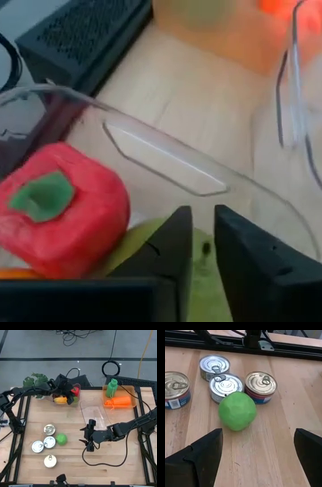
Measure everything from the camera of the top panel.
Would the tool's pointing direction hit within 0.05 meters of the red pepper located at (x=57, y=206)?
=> no
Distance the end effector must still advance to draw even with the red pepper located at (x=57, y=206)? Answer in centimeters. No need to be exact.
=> 3 centimeters or so.
